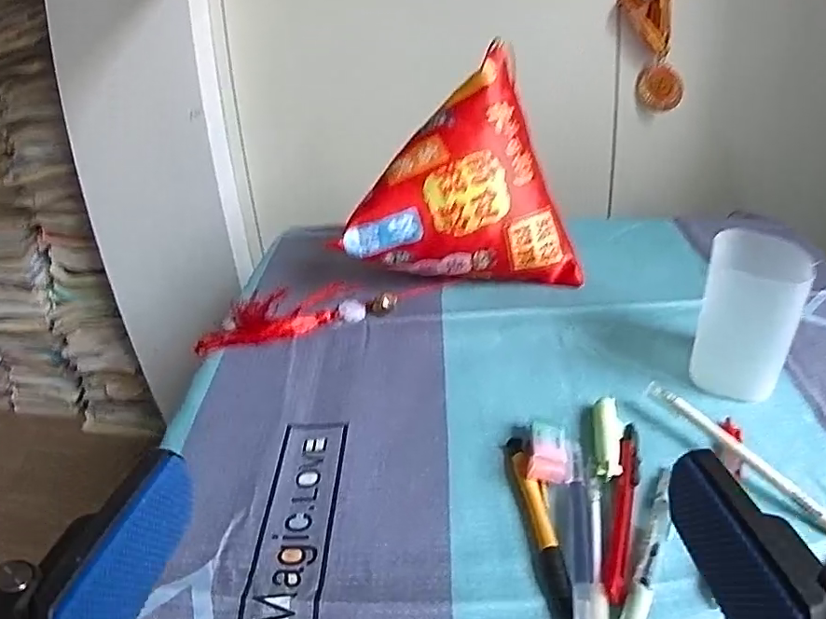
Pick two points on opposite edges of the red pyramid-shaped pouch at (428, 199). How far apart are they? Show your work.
Physical span ≈ 16.2 cm
Opposite edges: (345, 227), (538, 163)
Span in pixels = √((538 - 345)² + (227 - 163)²) = 203 px
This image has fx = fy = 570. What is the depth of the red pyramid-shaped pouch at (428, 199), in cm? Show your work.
Depth = focal length · physical span / span in pixels = 570 · 16.2 / 203 = 45.5 cm
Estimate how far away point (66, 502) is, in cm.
90.2
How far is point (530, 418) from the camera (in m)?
0.351
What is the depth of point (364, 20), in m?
0.675
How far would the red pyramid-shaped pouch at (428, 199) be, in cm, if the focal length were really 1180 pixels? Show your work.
Depth = focal length · physical span / span in pixels = 1180 · 16.2 / 203 = 94.2 cm
